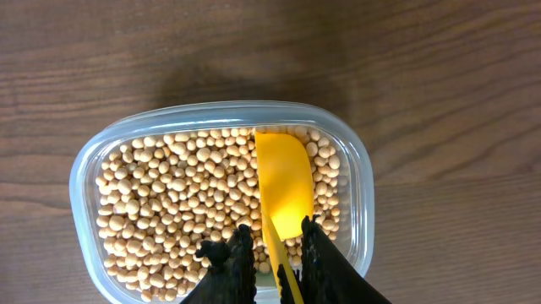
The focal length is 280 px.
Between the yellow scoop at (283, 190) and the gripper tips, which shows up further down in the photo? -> the gripper tips
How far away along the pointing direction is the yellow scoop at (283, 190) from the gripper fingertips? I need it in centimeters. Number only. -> 5.2
